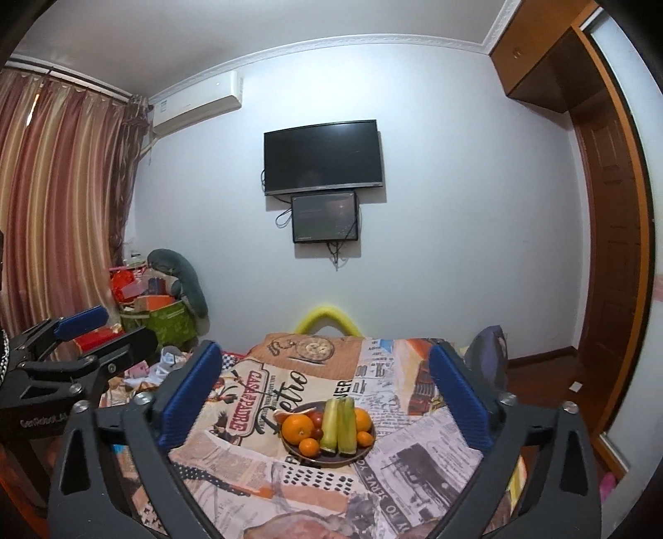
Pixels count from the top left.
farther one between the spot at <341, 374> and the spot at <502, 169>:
the spot at <502, 169>
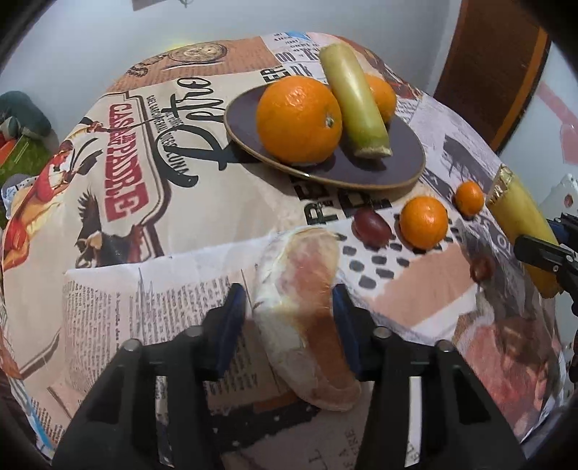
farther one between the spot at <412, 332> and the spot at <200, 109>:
the spot at <200, 109>
